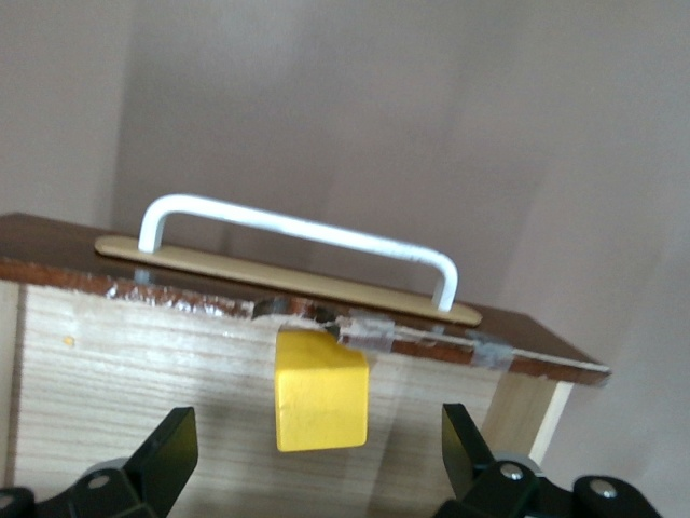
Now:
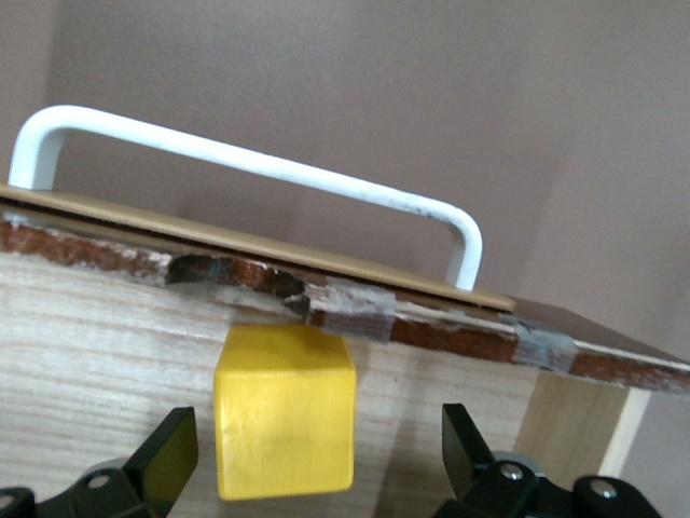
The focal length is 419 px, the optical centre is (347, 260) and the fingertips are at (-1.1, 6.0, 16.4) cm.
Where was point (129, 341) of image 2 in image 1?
[206, 343]
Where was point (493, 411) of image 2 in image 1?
[470, 391]
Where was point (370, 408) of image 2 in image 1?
[378, 388]
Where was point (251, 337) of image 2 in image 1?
[295, 342]
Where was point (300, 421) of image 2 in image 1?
[331, 401]
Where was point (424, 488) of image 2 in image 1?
[417, 446]
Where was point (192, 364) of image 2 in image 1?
[250, 358]
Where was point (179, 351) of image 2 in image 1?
[240, 350]
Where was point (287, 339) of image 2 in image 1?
[319, 343]
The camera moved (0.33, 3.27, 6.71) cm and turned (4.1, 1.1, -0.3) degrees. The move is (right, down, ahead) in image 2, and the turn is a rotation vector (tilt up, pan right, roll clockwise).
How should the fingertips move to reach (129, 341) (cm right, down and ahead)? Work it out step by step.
Same point in image 1: (206, 343)
Lens distortion: small
Corrected for the turn = (206, 343) rotated by (-4.1, -1.1, 0.3) degrees = (194, 375)
Parallax in x = 194 - 129 = 65 px
Pixels from centre = 194 - 347 = -153 px
Depth = (focal length * move right - pixels from centre * move ahead) / parallax = (419 * 0.33 - (-153) * 6.71) / 65 = (138.27 - (-1026.63)) / 65 = 1164.9 / 65 = 17.9 cm
Right of the camera = (x - centre x) * depth / focal length = (129 - 347) * 17.9 / 419 = -9.3 cm
Down from the camera = (y - centre y) * depth / focal length = (341 - 260) * 17.9 / 419 = 3.5 cm
From the fingertips = (right, down, depth) - fingertips = (-9.3, 3.5, 17.9) - (-1.1, 6.0, 16.4) = (-8.2, -2.5, 1.5) cm
If I closed now, would that point be between the fingertips? no
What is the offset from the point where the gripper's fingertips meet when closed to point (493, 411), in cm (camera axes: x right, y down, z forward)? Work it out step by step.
Same point in image 1: (470, 391)
Lens distortion: small
Corrected for the turn = (470, 391) rotated by (-4.1, -1.1, 0.3) degrees = (464, 425)
Parallax in x = 464 - 493 = -29 px
Pixels from centre = 464 - 347 = 117 px
Depth = (focal length * move right - pixels from centre * move ahead) / parallax = (419 * 0.33 - 117 * 6.71) / (-29) = (138.27 - 785.07) / (-29) = -646.8 / (-29) = 22.3 cm
Right of the camera = (x - centre x) * depth / focal length = (493 - 347) * 22.3 / 419 = 7.8 cm
Down from the camera = (y - centre y) * depth / focal length = (411 - 260) * 22.3 / 419 = 8.0 cm
From the fingertips = (right, down, depth) - fingertips = (7.8, 8.0, 22.3) - (-1.1, 6.0, 16.4) = (8.9, 2.0, 5.9) cm
If I closed now, would that point be between the fingertips? no
